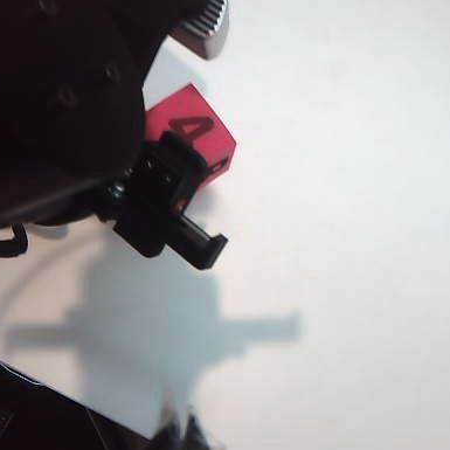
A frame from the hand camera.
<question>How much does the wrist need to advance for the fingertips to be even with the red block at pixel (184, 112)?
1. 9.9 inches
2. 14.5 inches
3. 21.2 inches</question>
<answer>1</answer>
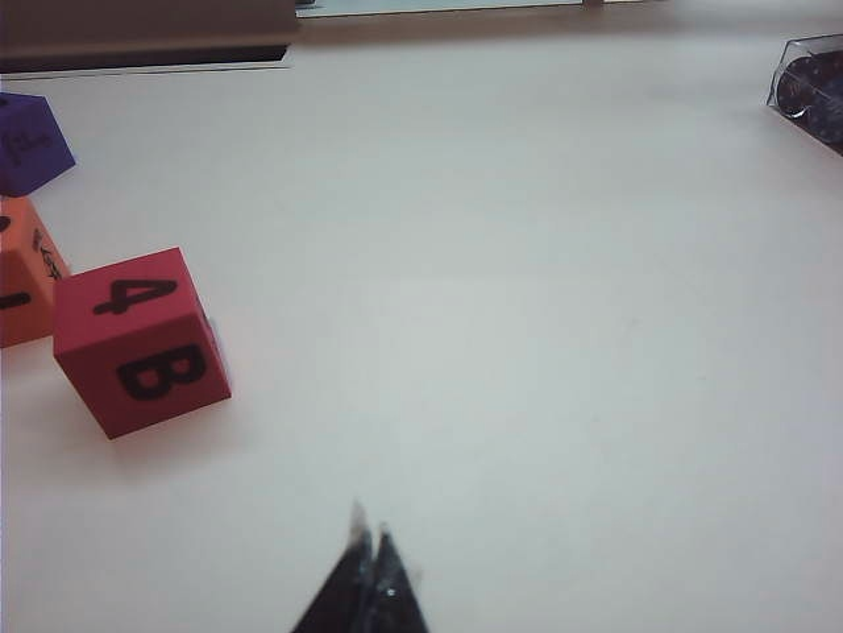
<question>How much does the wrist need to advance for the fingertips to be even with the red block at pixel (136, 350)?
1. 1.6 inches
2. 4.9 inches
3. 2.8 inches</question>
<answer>2</answer>
